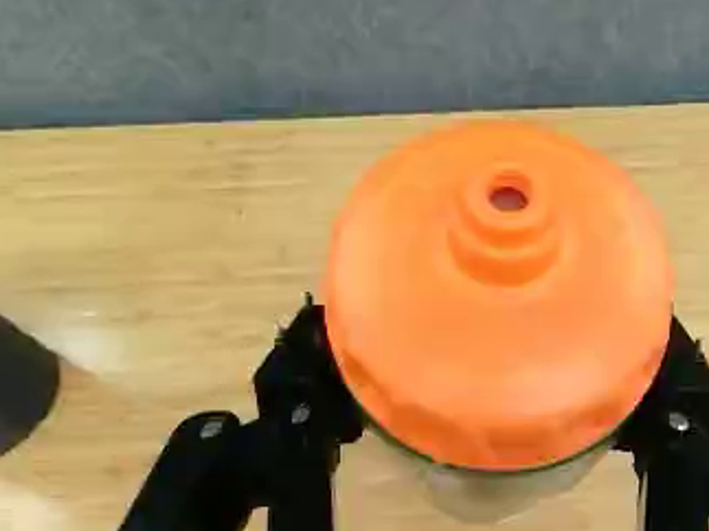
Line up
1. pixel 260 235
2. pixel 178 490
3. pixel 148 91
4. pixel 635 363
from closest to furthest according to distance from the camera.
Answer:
pixel 635 363 → pixel 178 490 → pixel 260 235 → pixel 148 91

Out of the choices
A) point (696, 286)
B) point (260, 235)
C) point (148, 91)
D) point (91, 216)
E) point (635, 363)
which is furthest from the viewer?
point (148, 91)

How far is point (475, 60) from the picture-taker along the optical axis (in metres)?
0.410

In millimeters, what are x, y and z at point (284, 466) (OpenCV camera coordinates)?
(-13, 42, 124)

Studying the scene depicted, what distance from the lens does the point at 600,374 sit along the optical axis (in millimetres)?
88

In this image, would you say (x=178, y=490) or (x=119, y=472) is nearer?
(x=178, y=490)

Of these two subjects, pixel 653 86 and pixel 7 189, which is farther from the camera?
pixel 7 189

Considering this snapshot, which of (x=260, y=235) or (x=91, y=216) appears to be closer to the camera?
(x=260, y=235)

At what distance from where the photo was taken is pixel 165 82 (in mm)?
468

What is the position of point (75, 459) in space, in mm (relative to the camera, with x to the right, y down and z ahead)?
(-146, 103, 346)

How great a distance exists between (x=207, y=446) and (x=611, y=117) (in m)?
0.394

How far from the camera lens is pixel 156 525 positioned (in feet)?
0.382

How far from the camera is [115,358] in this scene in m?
0.373

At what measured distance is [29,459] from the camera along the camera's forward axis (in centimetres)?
35.1

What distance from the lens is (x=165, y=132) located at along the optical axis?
0.469 meters

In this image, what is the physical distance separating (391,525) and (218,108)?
36.4 centimetres

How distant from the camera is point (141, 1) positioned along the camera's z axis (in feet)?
1.317

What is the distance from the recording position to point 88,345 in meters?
0.381

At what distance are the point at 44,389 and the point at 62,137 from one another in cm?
22.7

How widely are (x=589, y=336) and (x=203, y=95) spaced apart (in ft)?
1.487

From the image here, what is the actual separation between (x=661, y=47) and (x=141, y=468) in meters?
0.465

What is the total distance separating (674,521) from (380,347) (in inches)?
2.63

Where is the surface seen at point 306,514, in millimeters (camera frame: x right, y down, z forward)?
(-8, 47, 113)
